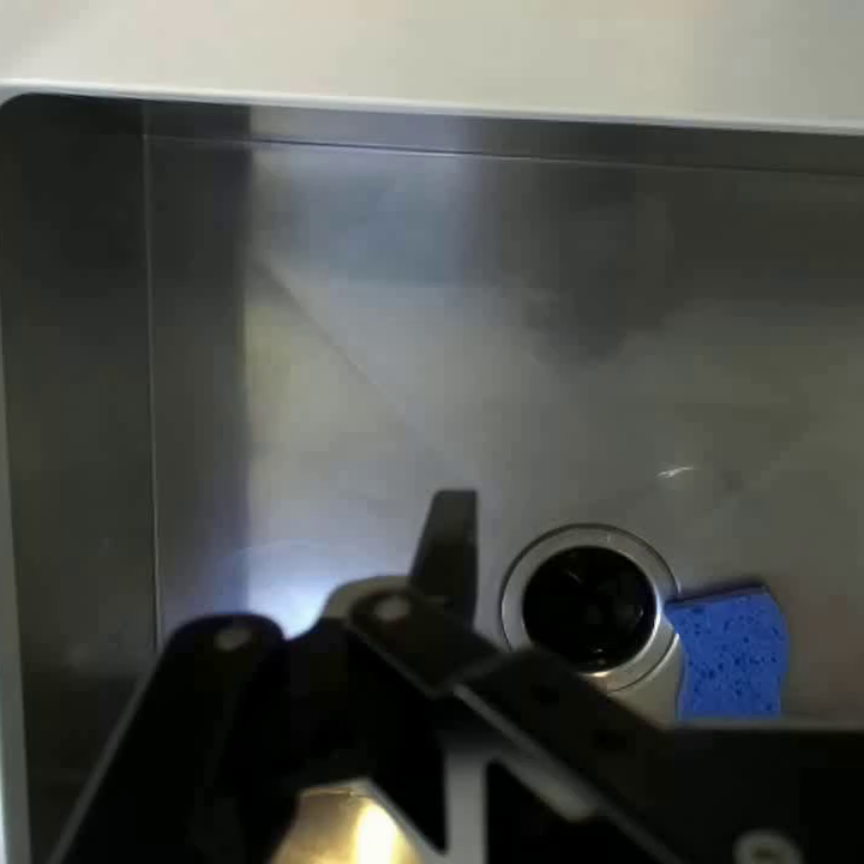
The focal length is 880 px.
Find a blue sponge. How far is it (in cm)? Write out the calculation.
Position in the image: (729, 622)
Endpoints: (685, 660), (789, 648)
Span in pixels = √((789 - 685)² + (660 - 648)²) = 105 px
Real span ≈ 6.5 cm
Distance = focal length · real span / span in pixels = 880 · 6.5 / 105 = 54.5 cm
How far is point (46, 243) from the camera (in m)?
0.418
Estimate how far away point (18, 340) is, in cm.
40.1
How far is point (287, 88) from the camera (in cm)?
35.4
